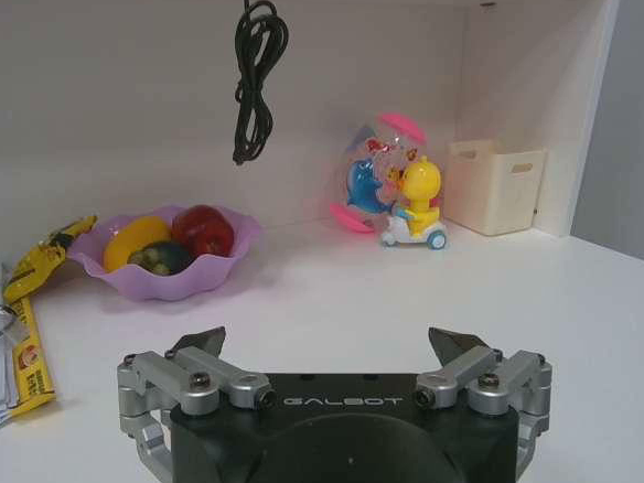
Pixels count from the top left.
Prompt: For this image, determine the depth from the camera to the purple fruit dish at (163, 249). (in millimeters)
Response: The camera is 457 millimeters from the purple fruit dish at (163, 249).

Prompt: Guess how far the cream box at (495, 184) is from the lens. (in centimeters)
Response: I'd estimate 61.7 centimeters.

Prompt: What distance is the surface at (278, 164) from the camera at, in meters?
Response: Its depth is about 0.662 meters.

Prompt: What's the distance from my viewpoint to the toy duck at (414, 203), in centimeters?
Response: Roughly 58.8 centimeters from the viewpoint.

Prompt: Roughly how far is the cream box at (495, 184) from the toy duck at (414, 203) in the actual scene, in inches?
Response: Roughly 5.0 inches.

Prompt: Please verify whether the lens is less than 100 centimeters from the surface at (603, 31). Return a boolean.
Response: True

